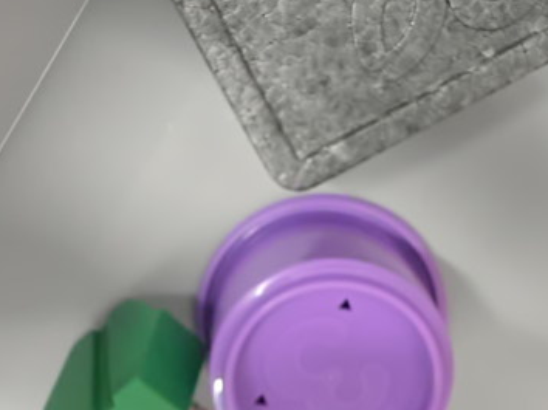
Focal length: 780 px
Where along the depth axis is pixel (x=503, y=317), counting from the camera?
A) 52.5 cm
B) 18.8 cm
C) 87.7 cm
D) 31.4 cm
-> B) 18.8 cm
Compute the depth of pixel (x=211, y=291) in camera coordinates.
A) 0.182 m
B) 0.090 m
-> A) 0.182 m
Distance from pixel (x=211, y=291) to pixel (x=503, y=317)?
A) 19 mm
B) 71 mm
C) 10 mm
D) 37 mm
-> B) 71 mm
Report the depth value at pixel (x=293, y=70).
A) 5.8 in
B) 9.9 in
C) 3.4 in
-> A) 5.8 in
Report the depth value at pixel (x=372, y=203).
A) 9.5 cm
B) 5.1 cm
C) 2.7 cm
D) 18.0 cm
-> D) 18.0 cm
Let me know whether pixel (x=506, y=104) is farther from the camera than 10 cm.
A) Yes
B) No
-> A) Yes
